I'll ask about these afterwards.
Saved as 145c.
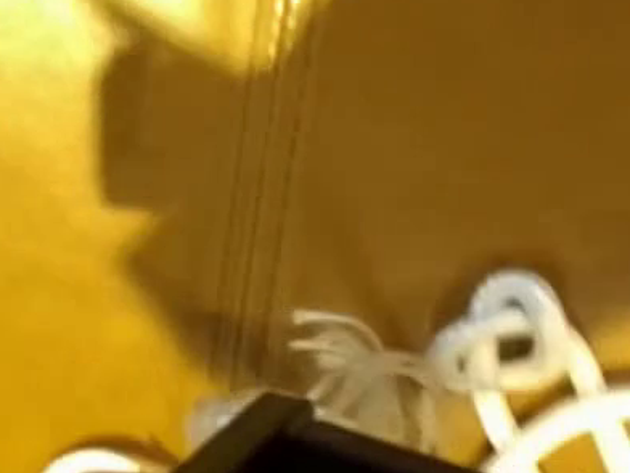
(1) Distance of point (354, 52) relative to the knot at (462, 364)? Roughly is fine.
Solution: ~75 millimetres
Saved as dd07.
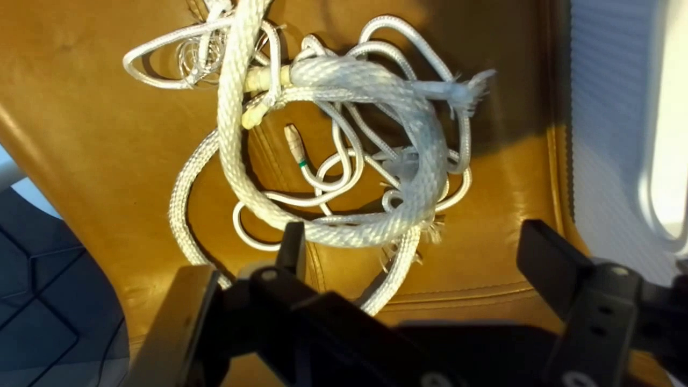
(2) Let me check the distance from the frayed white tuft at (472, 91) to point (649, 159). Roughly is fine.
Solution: ~113 millimetres
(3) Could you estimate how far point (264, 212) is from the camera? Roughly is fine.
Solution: ~332 millimetres
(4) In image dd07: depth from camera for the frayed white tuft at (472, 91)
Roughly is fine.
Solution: ~254 millimetres
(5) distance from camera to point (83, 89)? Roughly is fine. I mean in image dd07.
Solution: ~315 millimetres
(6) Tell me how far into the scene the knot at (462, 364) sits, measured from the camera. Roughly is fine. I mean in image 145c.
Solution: ~278 millimetres
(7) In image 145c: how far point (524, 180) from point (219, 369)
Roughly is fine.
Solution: ~82 millimetres
